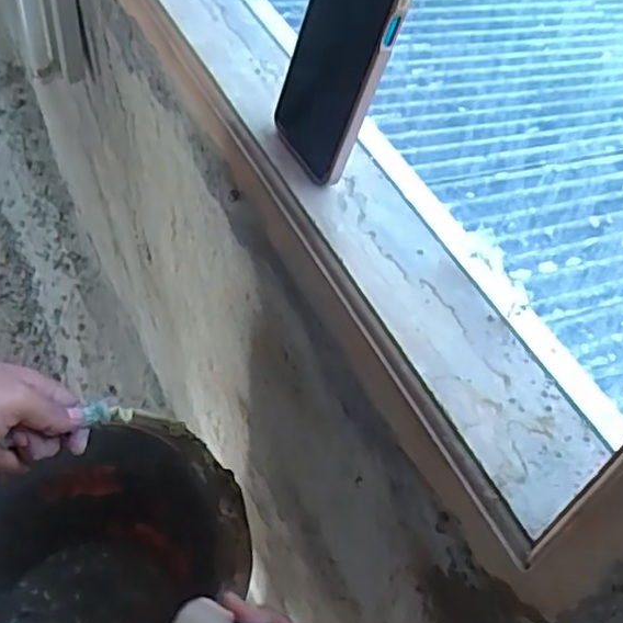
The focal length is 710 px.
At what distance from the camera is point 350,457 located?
0.518 meters

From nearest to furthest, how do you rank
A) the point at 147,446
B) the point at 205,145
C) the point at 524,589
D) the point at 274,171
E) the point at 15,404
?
the point at 524,589, the point at 15,404, the point at 274,171, the point at 205,145, the point at 147,446

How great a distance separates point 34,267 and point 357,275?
1486 millimetres

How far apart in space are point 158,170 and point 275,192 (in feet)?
1.172

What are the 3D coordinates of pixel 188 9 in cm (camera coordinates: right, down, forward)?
(-10.6, -25.3, 61.0)

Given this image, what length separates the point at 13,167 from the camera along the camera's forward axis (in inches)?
74.85

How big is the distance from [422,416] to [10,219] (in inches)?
66.56

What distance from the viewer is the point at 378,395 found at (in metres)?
0.405

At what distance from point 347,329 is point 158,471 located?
0.383 metres

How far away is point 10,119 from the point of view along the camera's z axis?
1.971 metres

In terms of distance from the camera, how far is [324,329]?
45.5 cm

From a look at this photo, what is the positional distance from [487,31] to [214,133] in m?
0.356

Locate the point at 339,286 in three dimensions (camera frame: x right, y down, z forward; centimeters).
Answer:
(1.5, -1.3, 42.1)

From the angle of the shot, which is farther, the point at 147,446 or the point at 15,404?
the point at 147,446

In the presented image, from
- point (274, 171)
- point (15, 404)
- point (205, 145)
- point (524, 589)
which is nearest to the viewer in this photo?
point (524, 589)

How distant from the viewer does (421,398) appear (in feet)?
1.227

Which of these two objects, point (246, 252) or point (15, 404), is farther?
point (246, 252)

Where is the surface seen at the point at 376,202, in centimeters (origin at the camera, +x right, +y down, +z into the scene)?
(4.1, -6.9, 46.7)

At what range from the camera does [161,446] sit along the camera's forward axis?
0.698 metres

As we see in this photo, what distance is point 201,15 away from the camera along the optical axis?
60.3cm

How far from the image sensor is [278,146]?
0.492 m

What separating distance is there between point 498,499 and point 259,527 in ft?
2.012

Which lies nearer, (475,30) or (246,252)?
(246,252)
